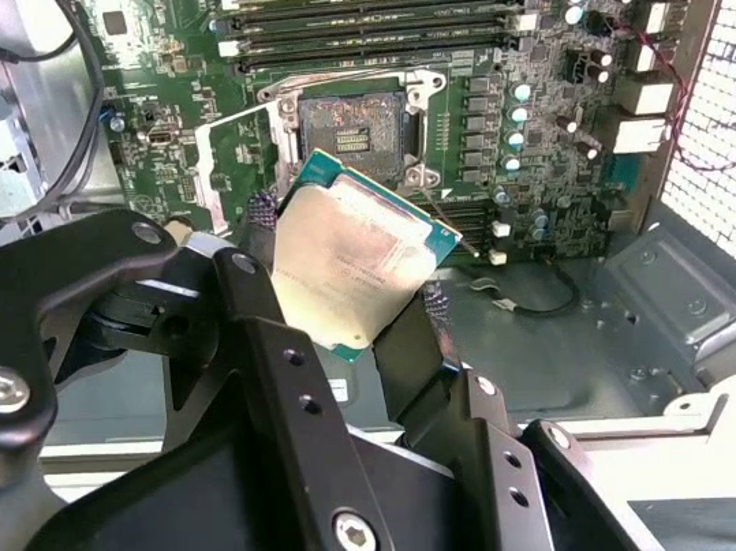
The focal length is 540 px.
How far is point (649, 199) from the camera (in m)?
0.298
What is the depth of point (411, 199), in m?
0.334
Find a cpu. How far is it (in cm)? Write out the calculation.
Location: (361, 246)
Edge pixels: (276, 220), (408, 299)
Size in the image = √((408 - 276)² + (299 - 220)²) = 154 px
Real size ≈ 4.2 cm
Distance from the camera = focal length · real size / size in the image = 540 · 4.2 / 154 = 14.7 cm
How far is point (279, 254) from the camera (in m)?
0.144
